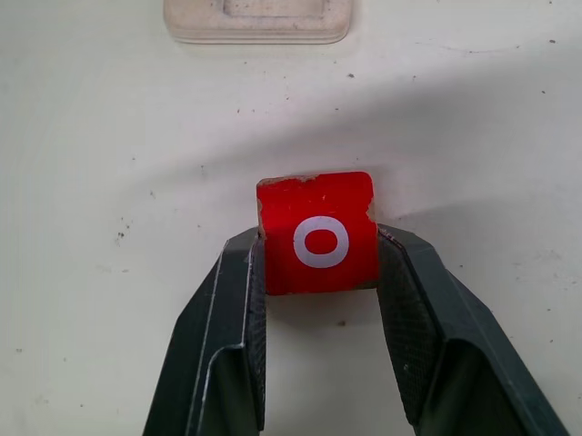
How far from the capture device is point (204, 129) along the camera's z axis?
11.6cm

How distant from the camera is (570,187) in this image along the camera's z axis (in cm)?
10.9

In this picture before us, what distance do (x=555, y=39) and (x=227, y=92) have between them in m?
0.108

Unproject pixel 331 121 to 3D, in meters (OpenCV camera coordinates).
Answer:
(0.014, -0.031, 0.114)

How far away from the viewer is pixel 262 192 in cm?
9.7

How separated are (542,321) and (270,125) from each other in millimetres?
101

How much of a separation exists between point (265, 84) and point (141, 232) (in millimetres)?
62

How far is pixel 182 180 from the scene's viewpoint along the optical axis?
11.5cm

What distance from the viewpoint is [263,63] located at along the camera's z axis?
4.58 inches

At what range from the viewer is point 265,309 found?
0.086m

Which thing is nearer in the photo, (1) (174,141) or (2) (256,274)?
(2) (256,274)

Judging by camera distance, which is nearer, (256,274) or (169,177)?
(256,274)

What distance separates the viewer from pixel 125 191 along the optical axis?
4.57 inches

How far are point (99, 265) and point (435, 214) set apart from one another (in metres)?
0.107

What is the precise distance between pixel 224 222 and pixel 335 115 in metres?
0.049

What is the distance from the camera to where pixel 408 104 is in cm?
11.4

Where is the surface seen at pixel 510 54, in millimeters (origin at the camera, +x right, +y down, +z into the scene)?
(73, -53, 115)

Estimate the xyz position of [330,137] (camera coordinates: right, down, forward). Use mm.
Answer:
(14, -26, 114)

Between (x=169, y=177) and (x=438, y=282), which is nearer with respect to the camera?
(x=438, y=282)

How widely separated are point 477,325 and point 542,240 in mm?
65

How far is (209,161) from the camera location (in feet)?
0.378
